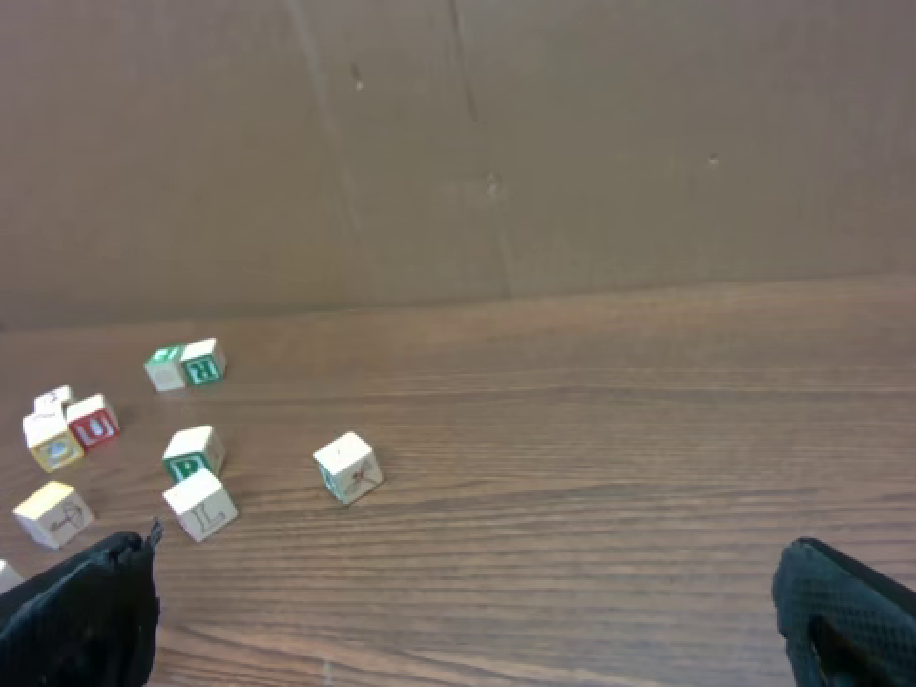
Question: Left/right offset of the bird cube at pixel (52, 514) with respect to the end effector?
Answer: Left by 29.2 cm

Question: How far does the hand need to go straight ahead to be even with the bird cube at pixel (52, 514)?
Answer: 25.5 cm

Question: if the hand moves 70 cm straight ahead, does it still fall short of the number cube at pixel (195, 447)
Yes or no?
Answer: No

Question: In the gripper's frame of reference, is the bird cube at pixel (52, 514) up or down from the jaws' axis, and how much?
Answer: Down by 20.8 cm

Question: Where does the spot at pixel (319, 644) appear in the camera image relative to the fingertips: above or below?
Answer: Below

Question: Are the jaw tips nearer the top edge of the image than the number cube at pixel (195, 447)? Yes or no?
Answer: No

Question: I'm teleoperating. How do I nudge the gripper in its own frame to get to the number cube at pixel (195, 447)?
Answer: Left by 20.7 cm, down by 18.2 cm, forward by 29.7 cm

